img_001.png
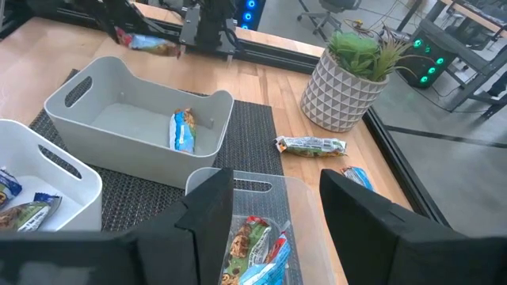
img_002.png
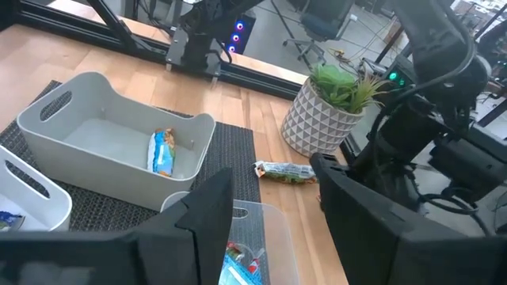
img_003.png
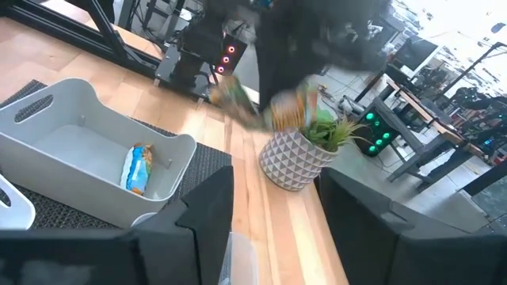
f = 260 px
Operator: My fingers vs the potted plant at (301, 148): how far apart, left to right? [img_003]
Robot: right 8.0 cm
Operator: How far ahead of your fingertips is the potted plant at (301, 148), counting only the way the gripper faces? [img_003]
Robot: 35.8 cm
